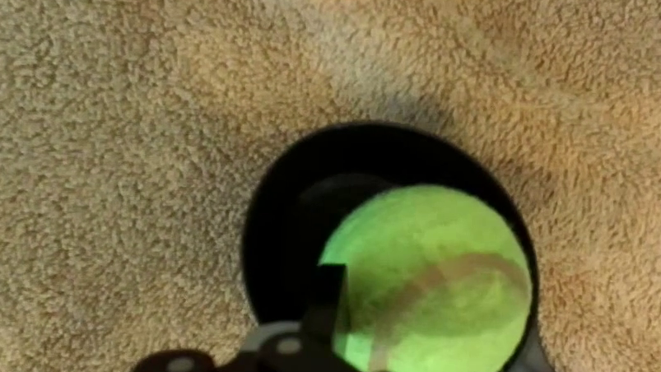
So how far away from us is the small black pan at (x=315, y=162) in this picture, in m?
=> 0.195 meters.
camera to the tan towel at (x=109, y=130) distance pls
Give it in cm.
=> 20.5 centimeters.
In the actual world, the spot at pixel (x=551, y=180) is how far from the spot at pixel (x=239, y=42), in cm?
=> 12.0 centimeters.
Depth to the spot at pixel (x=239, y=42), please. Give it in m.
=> 0.209 meters.
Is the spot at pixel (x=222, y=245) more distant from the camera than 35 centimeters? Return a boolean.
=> False
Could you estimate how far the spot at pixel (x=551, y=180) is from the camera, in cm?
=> 21.5 centimeters.
